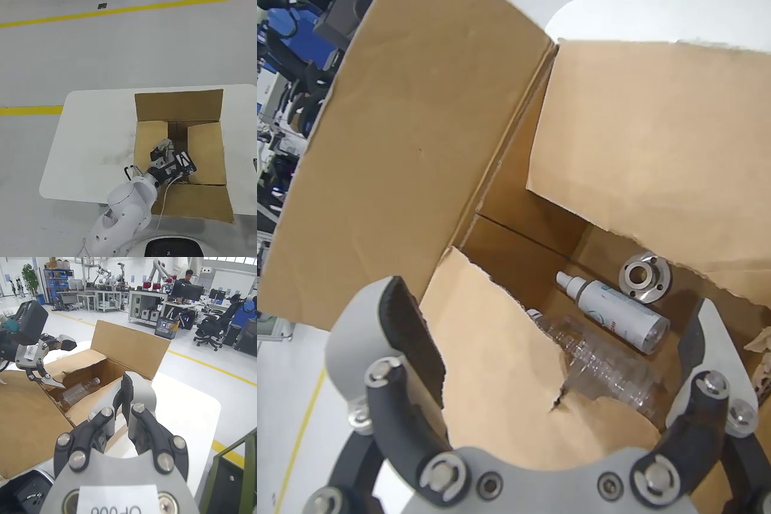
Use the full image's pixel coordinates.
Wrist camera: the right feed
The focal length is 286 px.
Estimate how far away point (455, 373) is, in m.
0.21
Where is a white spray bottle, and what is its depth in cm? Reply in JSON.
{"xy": [611, 310], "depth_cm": 28.8}
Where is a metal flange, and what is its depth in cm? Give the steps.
Pixel: (643, 275)
Opposite edges: (623, 266), (669, 289)
Size in pixels = sqrt((669 - 623)^2 + (289 - 266)^2) = 51 px
True size ≈ 5.3 cm
Distance from the camera = focal length * true size / size in pixels = 286 * 5.3 / 51 = 29.7 cm
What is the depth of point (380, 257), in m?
0.24
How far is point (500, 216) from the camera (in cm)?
27.8
